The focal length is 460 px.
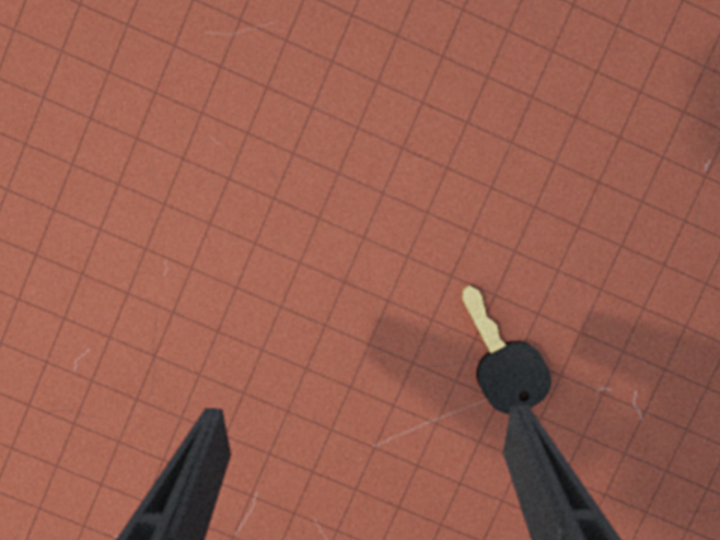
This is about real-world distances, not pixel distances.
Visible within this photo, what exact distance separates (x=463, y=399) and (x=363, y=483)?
49 millimetres

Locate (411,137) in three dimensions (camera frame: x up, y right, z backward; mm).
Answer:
(48, 19, -166)

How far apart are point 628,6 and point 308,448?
19.9cm

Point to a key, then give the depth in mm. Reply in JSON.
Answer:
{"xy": [506, 363], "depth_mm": 168}

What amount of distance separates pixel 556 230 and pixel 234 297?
0.121 m

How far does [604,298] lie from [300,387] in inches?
4.63

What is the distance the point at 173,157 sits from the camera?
167 mm

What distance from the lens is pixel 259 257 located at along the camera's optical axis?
16.9 centimetres

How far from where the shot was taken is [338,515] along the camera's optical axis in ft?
0.578

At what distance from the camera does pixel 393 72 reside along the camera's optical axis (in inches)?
6.48

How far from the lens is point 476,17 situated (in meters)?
0.163

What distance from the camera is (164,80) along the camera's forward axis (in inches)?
6.49

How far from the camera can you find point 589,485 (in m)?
0.176

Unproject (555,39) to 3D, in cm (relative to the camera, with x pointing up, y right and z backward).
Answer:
(8.2, 7.0, -16.4)

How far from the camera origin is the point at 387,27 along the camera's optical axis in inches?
6.44
